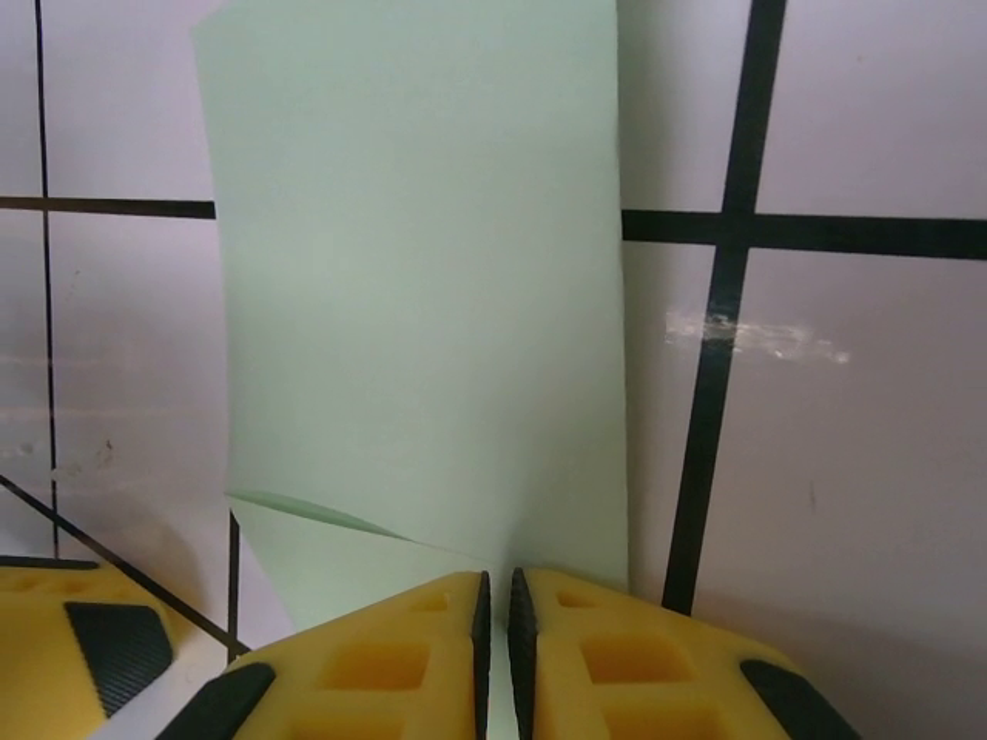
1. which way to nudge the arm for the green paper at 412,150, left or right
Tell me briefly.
The green paper at 412,150? left.
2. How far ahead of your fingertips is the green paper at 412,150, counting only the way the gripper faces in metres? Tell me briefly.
I'd say 0.037 m.
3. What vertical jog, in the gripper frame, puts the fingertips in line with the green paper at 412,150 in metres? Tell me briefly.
0.061 m up.
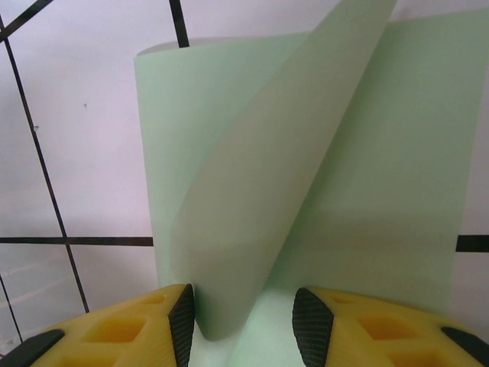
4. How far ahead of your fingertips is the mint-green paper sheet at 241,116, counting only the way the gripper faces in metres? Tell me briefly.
I'd say 0.011 m.
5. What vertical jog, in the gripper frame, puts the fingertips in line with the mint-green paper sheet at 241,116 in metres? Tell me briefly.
0.053 m up.
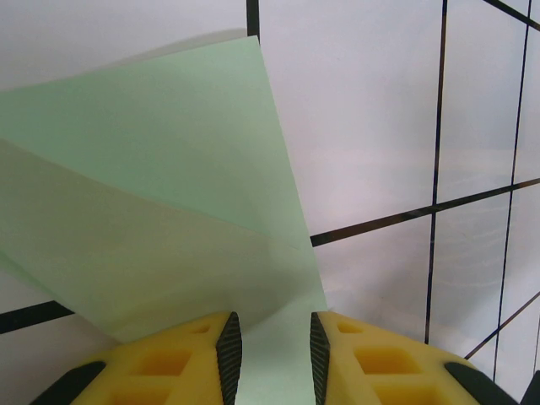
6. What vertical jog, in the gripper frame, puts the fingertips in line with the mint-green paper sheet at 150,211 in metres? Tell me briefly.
0.036 m up.
